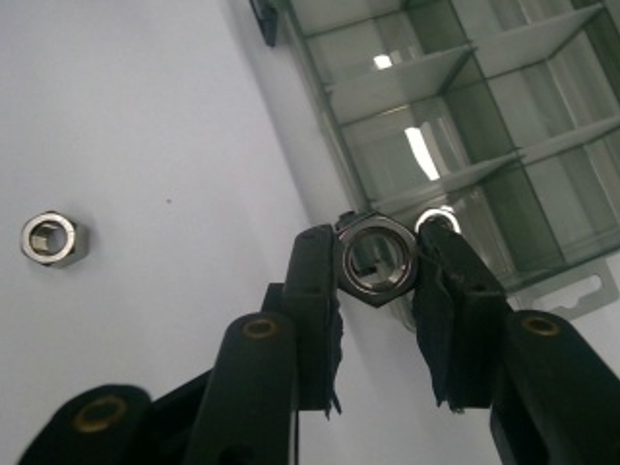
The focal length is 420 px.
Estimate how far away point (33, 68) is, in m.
0.191
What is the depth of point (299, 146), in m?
0.199
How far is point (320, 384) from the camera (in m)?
0.072
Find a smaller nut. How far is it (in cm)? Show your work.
Position in the image: (55, 237)
Opposite edges: (26, 227), (81, 255)
Size in pixels = √((81 - 26)² + (255 - 227)²) = 62 px
Physical size ≈ 2.4 cm
Distance = focal length × physical size / size in pixels = 420 × 2.4 / 62 = 16.3 cm
